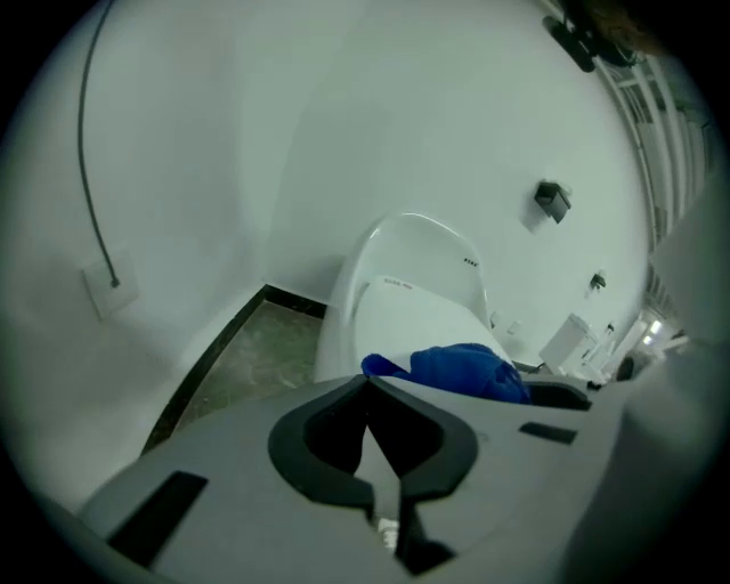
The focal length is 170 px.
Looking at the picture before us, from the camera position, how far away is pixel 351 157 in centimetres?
53.3

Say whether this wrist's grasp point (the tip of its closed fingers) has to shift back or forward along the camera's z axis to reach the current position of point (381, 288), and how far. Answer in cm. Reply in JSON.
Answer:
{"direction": "forward", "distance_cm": 22.6}

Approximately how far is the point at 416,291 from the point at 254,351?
1.952 feet

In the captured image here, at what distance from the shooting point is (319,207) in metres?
0.617

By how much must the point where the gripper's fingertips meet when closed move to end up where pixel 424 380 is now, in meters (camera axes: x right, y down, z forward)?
(0.038, 0.016, 0.011)

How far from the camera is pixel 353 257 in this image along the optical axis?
360mm

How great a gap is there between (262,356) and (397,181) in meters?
0.818

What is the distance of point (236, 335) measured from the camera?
56.1cm

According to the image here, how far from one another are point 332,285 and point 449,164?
27.98 inches

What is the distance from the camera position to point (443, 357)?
12.4 cm

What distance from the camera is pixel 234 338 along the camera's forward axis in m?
0.549

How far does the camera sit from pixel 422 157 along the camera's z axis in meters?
0.530

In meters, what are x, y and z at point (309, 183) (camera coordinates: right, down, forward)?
(-0.211, -0.411, 0.571)

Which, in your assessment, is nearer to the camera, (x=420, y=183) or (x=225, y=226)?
(x=225, y=226)

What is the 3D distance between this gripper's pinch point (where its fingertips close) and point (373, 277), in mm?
266

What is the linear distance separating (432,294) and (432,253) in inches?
4.29

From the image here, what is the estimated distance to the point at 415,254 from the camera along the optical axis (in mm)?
415

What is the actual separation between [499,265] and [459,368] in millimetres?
890

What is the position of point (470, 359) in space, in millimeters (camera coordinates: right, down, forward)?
(72, 47, 103)

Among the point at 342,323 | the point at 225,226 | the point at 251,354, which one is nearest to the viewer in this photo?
the point at 342,323

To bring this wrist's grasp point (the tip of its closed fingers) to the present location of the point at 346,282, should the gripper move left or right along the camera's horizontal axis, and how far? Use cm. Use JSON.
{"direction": "left", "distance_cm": 4.4}

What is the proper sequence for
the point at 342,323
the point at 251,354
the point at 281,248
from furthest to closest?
the point at 281,248
the point at 251,354
the point at 342,323

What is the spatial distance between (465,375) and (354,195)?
0.663 m

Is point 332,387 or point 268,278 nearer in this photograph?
point 332,387

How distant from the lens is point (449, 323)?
1.093 ft

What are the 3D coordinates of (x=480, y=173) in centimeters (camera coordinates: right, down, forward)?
(47.2, -48.1, 54.3)

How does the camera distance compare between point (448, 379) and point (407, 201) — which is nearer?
point (448, 379)
